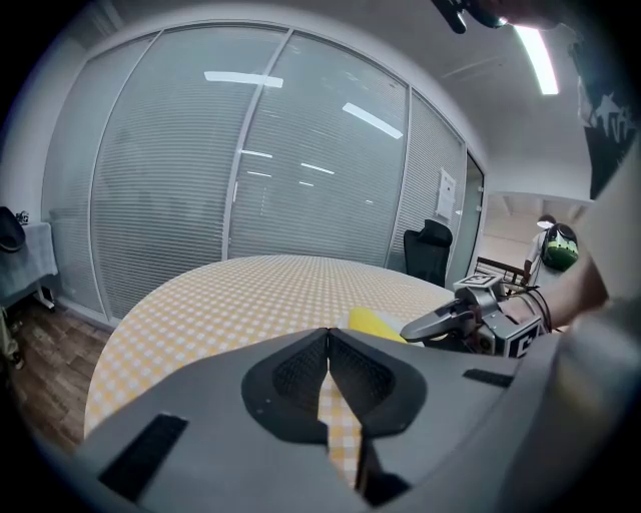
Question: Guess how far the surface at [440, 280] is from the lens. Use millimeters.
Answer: 997

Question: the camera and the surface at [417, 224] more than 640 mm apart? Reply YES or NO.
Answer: YES

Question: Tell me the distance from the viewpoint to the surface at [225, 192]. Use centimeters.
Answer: 66

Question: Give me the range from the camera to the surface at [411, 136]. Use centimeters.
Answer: 90

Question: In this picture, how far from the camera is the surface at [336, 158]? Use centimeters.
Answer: 79

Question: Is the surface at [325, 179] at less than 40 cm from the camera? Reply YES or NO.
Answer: NO

